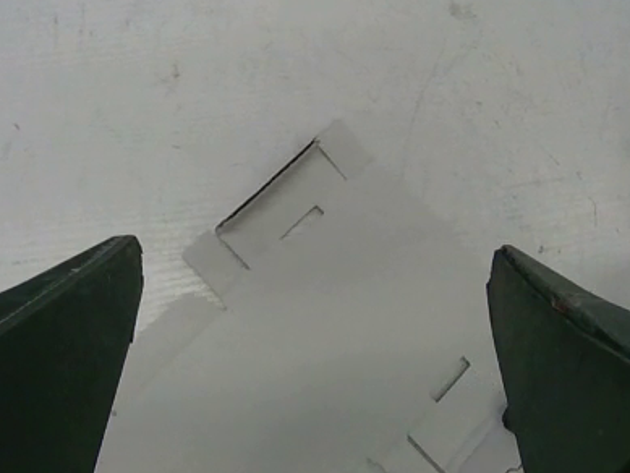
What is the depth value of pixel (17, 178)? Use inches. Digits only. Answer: 14.3
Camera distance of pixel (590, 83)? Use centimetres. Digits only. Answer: 42.5
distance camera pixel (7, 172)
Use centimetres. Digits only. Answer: 36.4
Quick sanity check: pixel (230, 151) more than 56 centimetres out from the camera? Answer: no
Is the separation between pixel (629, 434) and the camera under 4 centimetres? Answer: no
